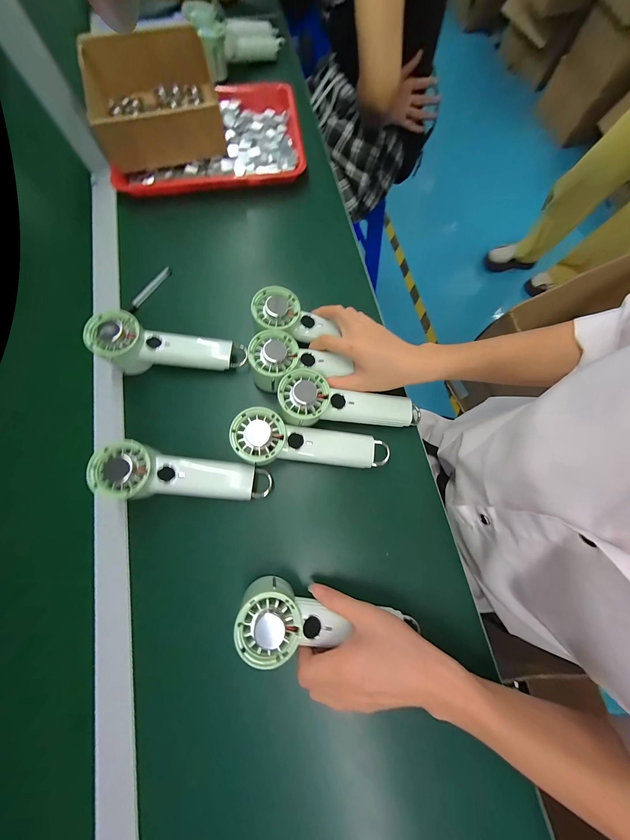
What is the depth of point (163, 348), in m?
0.363
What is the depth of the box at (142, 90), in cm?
47.8
